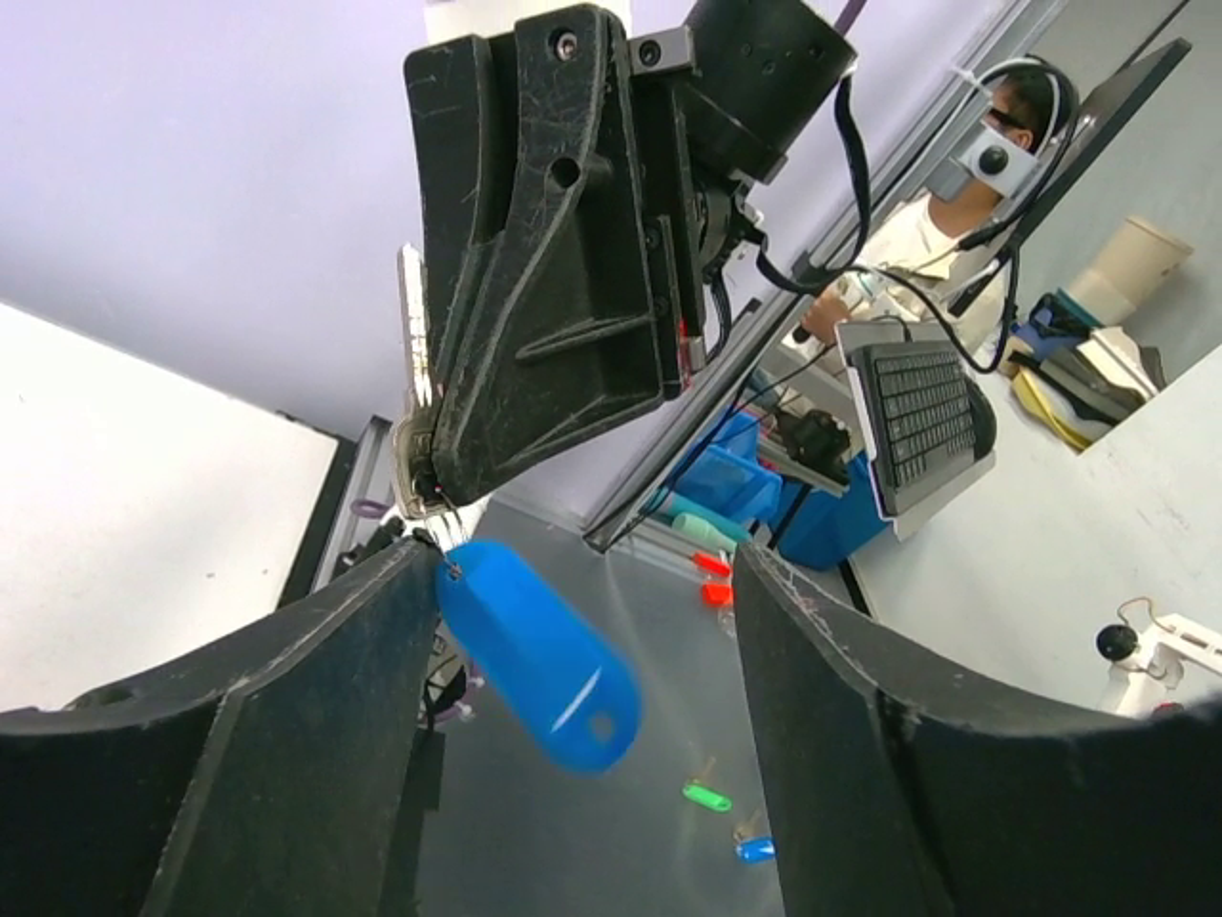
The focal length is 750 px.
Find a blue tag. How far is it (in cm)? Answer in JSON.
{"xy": [543, 660], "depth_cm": 13.4}
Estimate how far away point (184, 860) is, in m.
0.065
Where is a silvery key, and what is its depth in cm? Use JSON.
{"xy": [411, 329], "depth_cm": 16.2}
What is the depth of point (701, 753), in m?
0.767
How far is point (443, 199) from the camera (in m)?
0.183
